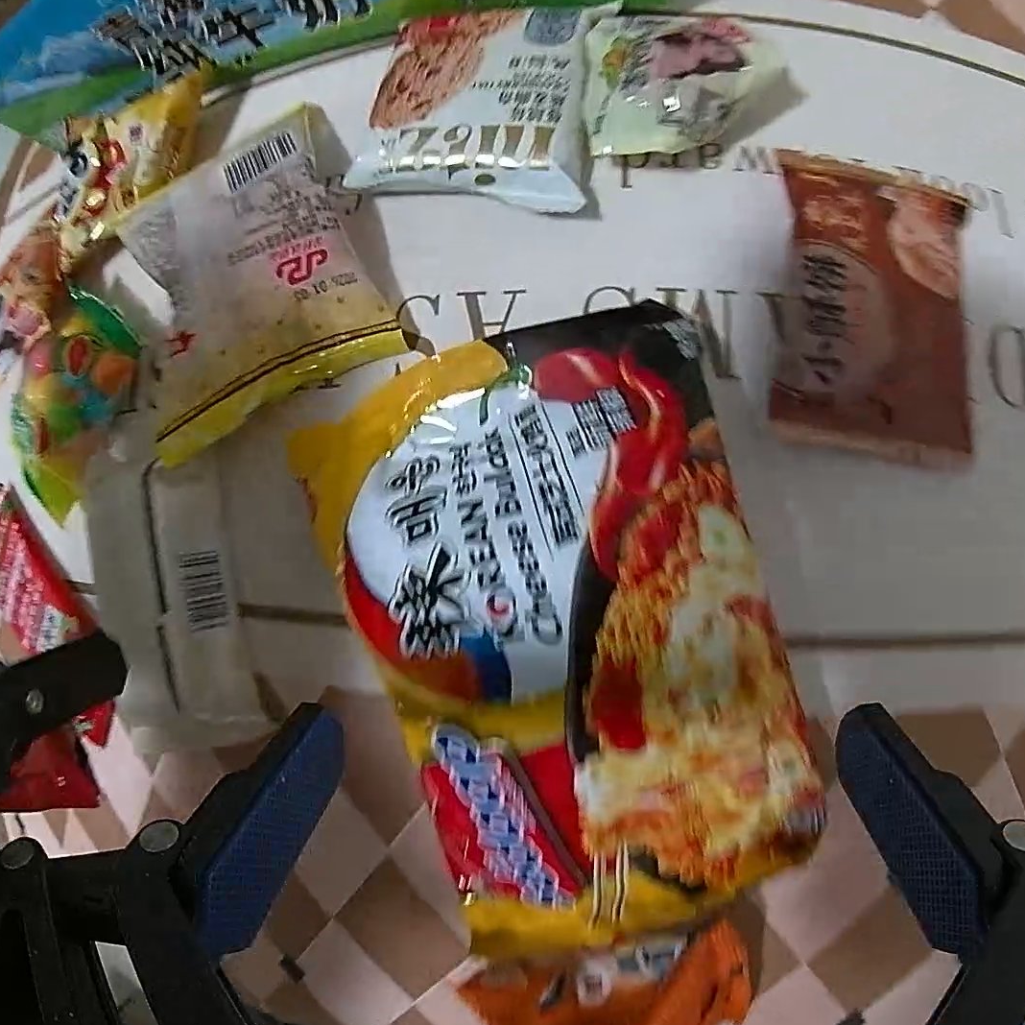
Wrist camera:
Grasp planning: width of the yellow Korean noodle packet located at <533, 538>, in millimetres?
91 mm.
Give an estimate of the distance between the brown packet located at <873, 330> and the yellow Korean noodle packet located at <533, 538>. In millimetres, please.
98 mm.
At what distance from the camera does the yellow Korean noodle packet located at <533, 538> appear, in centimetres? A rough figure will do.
13 cm.
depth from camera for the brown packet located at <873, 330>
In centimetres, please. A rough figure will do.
13 cm.
